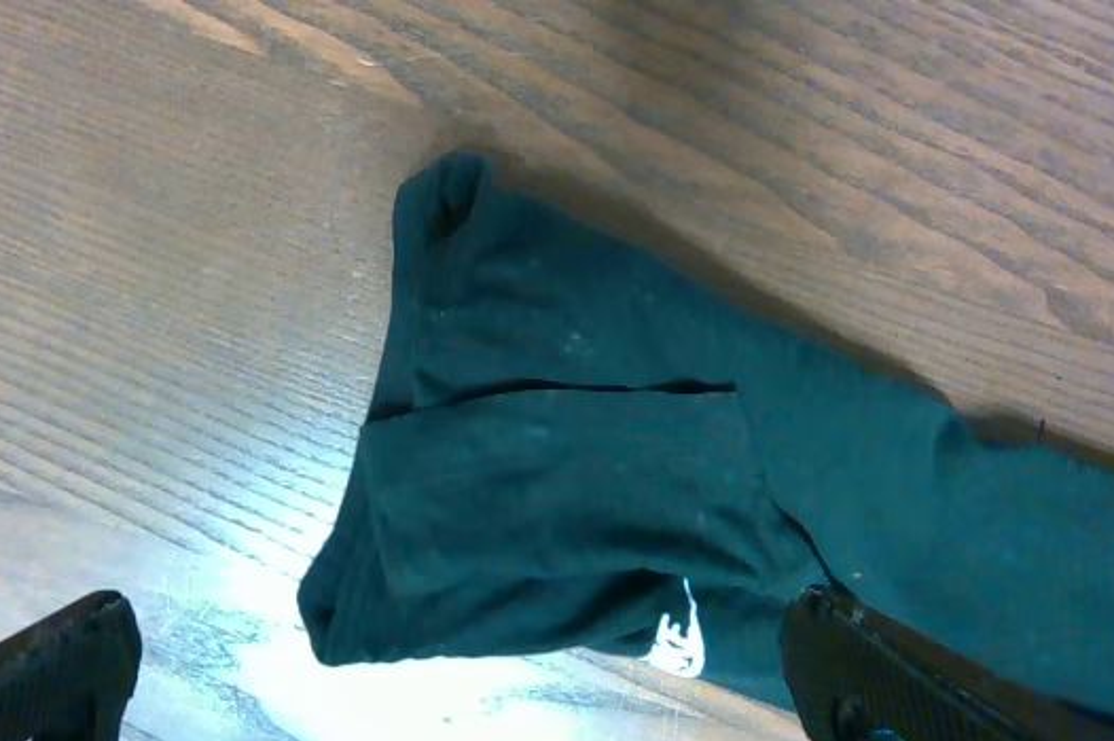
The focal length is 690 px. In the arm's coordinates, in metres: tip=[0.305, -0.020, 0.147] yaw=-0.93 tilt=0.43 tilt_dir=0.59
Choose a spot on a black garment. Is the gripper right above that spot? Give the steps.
Black garment: at (615, 432)
Spot straight below the gripper: (450, 464)
Error right in the image ~ 0.059 m
Error up in the image ~ 0.012 m
Image right, in the arm's axes = (cos(yaw), sin(yaw)) = (cos(-0.93), sin(-0.93)) = (0.598, -0.802)
Image up, in the arm's axes = (-sin(yaw), cos(yaw)) = (0.802, 0.598)
Move = error right * image right + error up * image up = 0.059 * (0.598, -0.802) + 0.012 * (0.802, 0.598) = (0.045, -0.040) m
Goal = tip + move = (0.305, -0.020) + (0.045, -0.040) = (0.350, -0.060) m
Distance to move = sqrt(0.045**2 + (-0.040)**2) = 0.060 m
Lined up (within 0.02 m)? 0.060 >= 0.02, so no
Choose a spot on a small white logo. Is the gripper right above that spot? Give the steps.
Small white logo: at (676, 655)
Spot straight below the gripper: (450, 464)
Error right in the image ~ 0.085 m
Error up in the image ~ -0.072 m
Image right, in the arm's axes = (cos(yaw), sin(yaw)) = (cos(-0.93), sin(-0.93)) = (0.598, -0.802)
Image up, in the arm's axes = (-sin(yaw), cos(yaw)) = (0.802, 0.598)
Move = error right * image right + error up * image up = 0.085 * (0.598, -0.802) + (-0.072) * (0.802, 0.598) = (-0.007, -0.111) m
Goal = tip + move = (0.305, -0.020) + (-0.007, -0.111) = (0.298, -0.131) m
Distance to move = sqrt((-0.007)**2 + (-0.111)**2) = 0.111 m
Lined up (within 0.02 m)? 0.111 >= 0.02, so no
